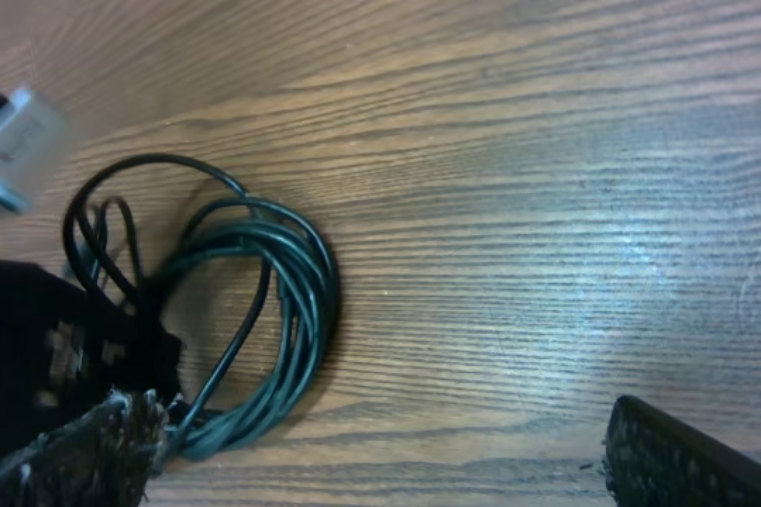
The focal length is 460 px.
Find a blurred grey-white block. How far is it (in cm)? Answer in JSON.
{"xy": [4, 147], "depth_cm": 15.6}
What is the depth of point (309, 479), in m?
0.20
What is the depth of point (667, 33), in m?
0.17
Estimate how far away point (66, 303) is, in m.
0.17
